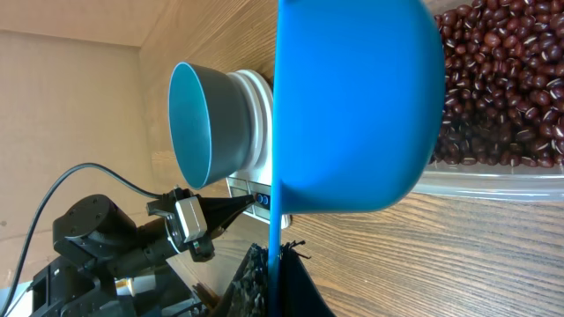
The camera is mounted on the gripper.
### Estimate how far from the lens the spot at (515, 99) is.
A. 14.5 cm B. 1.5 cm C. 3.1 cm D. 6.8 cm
A

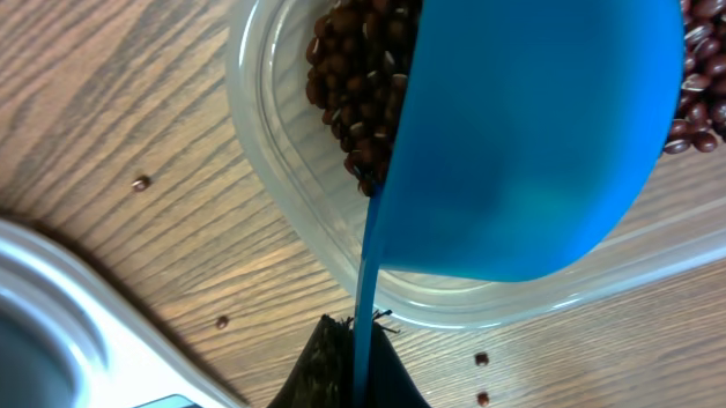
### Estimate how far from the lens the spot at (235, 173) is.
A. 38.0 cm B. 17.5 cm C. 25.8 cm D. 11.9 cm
B

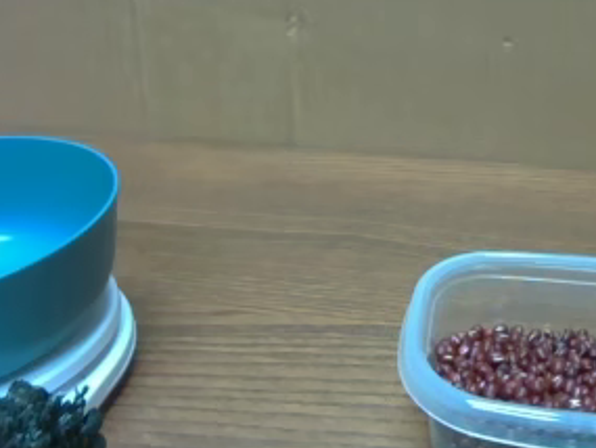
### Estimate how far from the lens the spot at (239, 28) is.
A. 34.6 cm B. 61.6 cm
B

